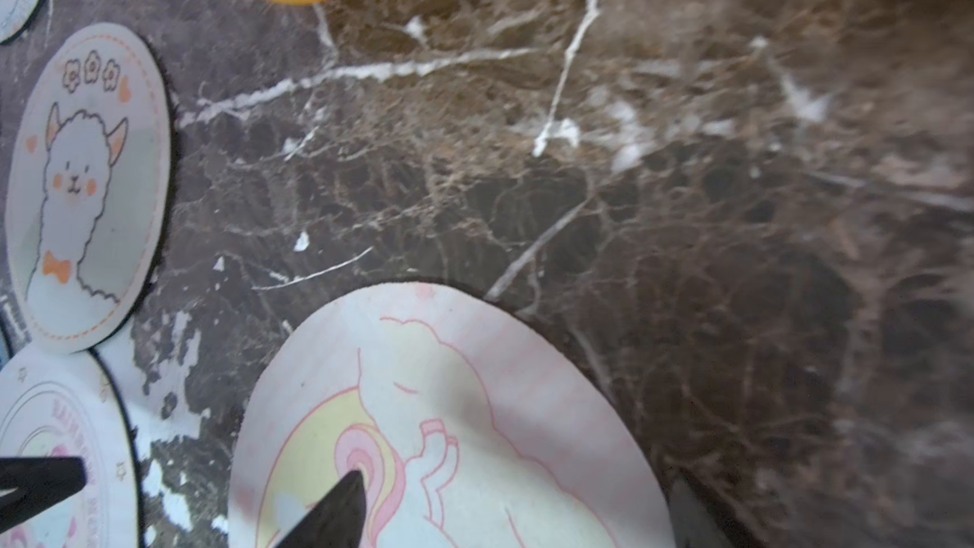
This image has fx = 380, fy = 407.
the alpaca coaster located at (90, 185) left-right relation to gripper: Left
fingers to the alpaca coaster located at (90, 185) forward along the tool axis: 5.5 in
